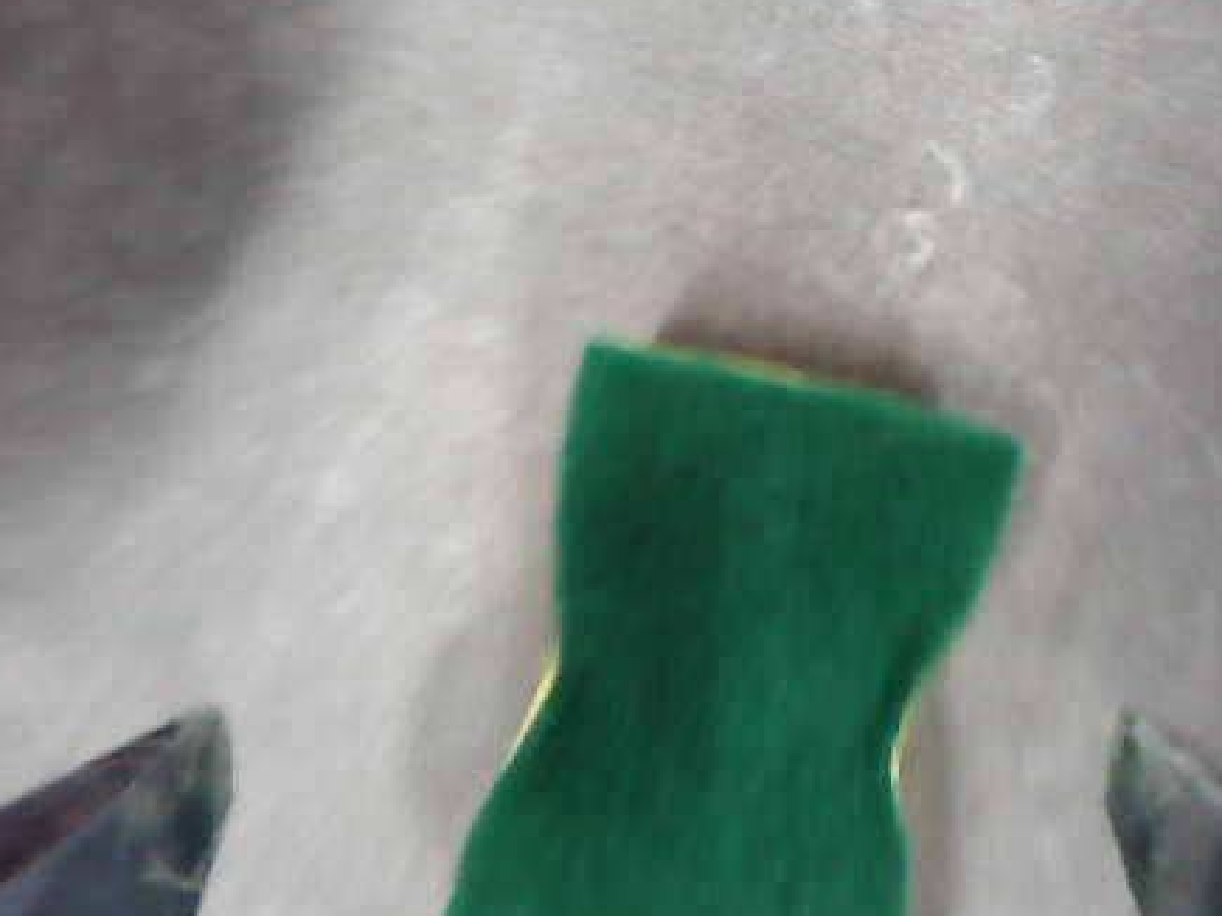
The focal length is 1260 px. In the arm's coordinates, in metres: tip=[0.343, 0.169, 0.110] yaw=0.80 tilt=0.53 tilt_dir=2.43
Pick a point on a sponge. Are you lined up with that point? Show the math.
Sponge: at (737, 726)
Where the gripper would land: (688, 768)
Offset right in the image ≈ 0.006 m
Offset up in the image ≈ 0.006 m
Image right, in the arm's axes = (cos(yaw), sin(yaw)) = (cos(0.80), sin(0.80)) = (0.697, 0.717)
Image up, in the arm's axes = (-sin(yaw), cos(yaw)) = (-0.717, 0.697)
Move = offset right * image right + offset up * image up = 0.006 * (0.697, 0.717) + 0.006 * (-0.717, 0.697) = (0.000, 0.008) m
Target = tip + move = (0.343, 0.169) + (0.000, 0.008) = (0.343, 0.177) m
Distance to move = sqrt(0.000^2 + 0.008^2) = 0.008 m
Lined up (within 0.02 m)? 0.008 < 0.02, so yes
